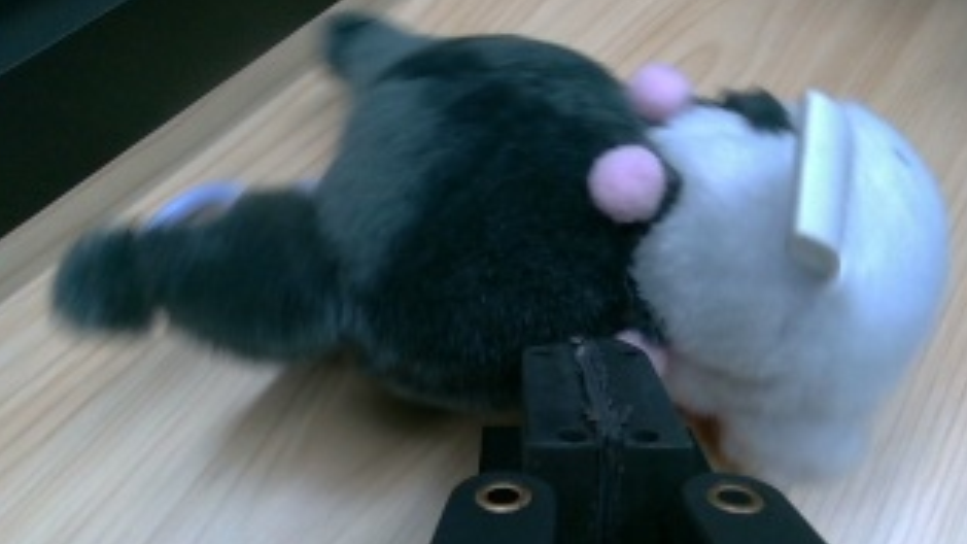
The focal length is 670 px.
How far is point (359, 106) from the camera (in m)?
0.101
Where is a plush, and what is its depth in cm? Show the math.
Position in the image: (548, 205)
Edge pixels: (472, 409), (550, 44)
Apparent size = √((550 − 472)² + (409 − 44)²) = 373 px
Physical size ≈ 5.5 cm
Distance from the camera = focal length × physical size ÷ apparent size = 670 × 5.5 ÷ 373 = 9.9 cm
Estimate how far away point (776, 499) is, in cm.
6.8
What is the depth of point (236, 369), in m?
0.132
